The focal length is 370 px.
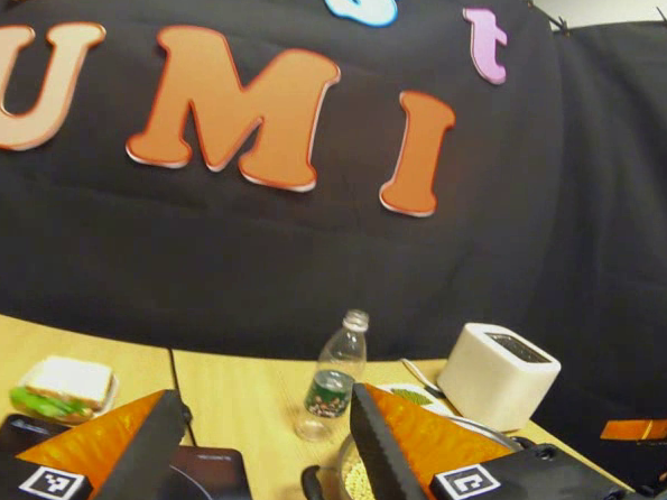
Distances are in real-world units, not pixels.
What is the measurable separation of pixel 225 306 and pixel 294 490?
1.391ft

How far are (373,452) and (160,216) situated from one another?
1.867ft

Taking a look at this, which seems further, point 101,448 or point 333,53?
point 333,53

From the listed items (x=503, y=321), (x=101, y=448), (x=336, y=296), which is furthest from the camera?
(x=503, y=321)

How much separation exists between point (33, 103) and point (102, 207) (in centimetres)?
27.5

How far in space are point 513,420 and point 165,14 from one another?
1012 mm

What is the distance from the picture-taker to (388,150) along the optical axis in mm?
691

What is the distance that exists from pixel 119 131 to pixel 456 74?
29.03 inches

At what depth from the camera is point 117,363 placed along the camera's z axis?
471mm

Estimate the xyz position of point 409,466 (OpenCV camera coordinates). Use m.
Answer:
(0.026, 0.072, 0.086)

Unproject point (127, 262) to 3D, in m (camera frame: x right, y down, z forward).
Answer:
(-0.364, 0.031, 0.562)

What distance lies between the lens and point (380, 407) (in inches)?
5.07

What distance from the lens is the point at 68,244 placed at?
0.510 m

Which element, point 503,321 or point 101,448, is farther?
point 503,321

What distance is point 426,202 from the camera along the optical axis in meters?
0.762

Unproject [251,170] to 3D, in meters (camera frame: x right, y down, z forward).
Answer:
(-0.139, -0.156, 0.594)

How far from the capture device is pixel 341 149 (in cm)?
65.2

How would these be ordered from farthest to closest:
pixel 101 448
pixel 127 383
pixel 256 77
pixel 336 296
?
pixel 336 296 > pixel 256 77 > pixel 127 383 > pixel 101 448

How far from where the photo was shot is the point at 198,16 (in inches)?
19.22

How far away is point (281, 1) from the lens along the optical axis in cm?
53.6

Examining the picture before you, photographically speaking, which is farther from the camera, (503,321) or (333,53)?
(503,321)

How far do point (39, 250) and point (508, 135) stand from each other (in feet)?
3.623

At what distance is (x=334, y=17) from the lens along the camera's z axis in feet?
1.908
